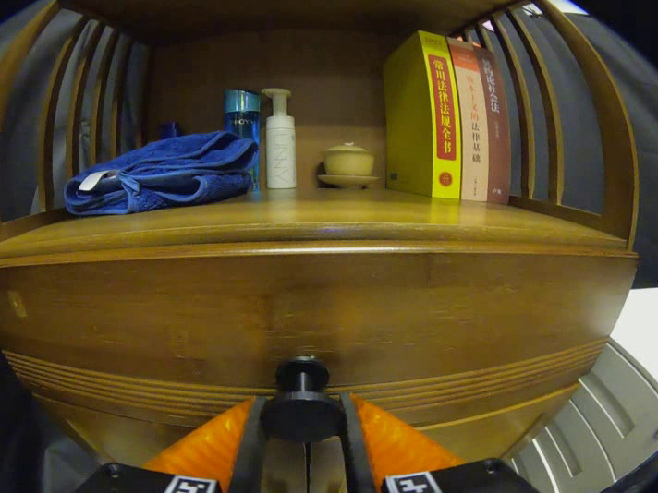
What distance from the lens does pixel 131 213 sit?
0.21 meters

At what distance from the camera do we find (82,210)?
231 millimetres

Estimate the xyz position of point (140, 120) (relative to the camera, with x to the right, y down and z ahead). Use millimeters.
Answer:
(-336, -284, 434)

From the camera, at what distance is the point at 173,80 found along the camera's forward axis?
453 mm

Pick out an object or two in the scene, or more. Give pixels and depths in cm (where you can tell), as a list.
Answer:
- open desk [297, 222]
- saucer [349, 183]: 46.8 cm

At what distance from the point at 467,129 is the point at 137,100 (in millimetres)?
543

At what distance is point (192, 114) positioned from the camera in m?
0.48

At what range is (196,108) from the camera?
477 mm

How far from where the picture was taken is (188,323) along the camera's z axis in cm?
13.6

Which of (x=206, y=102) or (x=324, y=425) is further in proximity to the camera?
(x=206, y=102)

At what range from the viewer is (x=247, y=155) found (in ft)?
1.13

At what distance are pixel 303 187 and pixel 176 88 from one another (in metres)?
0.35

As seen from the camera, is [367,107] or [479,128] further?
[367,107]

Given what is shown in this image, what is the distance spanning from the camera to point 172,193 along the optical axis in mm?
253

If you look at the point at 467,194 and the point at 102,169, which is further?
the point at 467,194

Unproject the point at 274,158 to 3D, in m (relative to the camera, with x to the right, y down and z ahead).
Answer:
(-0.086, -0.169, 0.476)

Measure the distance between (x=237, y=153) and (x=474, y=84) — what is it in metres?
0.35

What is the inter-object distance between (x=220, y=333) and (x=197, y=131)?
49.8 centimetres
